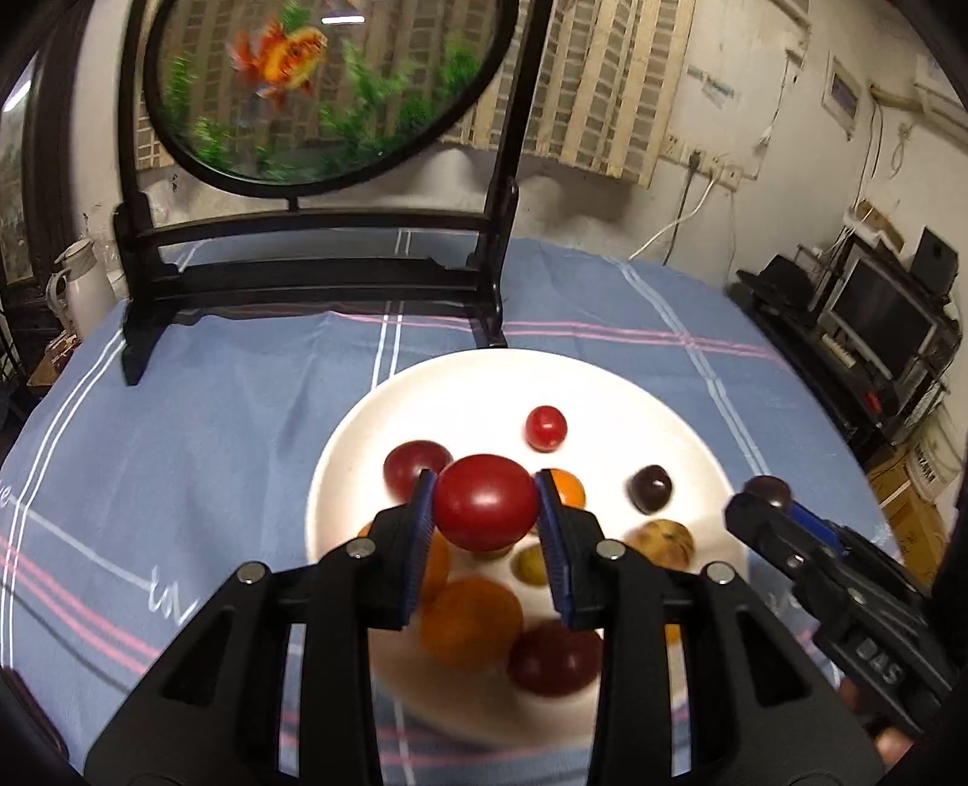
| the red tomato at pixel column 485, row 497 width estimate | 1.2 in |
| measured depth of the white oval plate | 10.0 in |
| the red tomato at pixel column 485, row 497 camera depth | 4.0 in |
